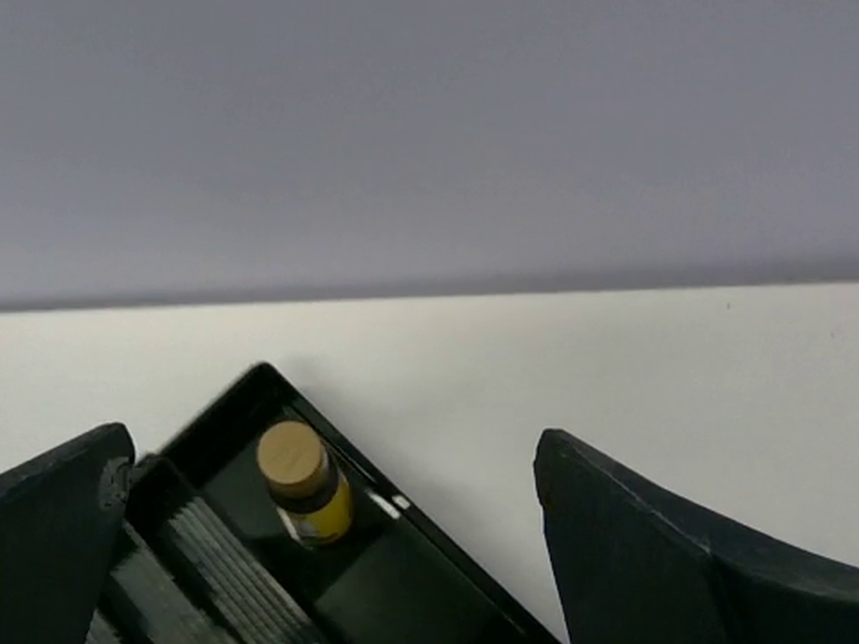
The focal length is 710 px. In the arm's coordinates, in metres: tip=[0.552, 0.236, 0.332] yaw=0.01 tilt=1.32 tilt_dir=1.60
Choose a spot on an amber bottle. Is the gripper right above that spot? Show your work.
Amber bottle: pixel (301, 479)
Going straight down, the gripper lands at: (390, 604)
Offset right in the image ≈ -0.032 m
Offset up in the image ≈ 0.035 m
Image right, in the arm's axes = (cos(yaw), sin(yaw)) = (cos(0.01), sin(0.01)) = (1.000, 0.010)
Image up, in the arm's axes = (-sin(yaw), cos(yaw)) = (-0.010, 1.000)
Move = offset right × image right + offset up × image up = -0.032 × (1.000, 0.010) + 0.035 × (-0.010, 1.000) = (-0.032, 0.035) m
New position = tip + move = (0.552, 0.236) + (-0.032, 0.035) = (0.520, 0.271) m
Distance to move = √((-0.032)² + 0.035²) = 0.047 m
Lined up (within 0.02 m)? 0.047 ≥ 0.02, so no
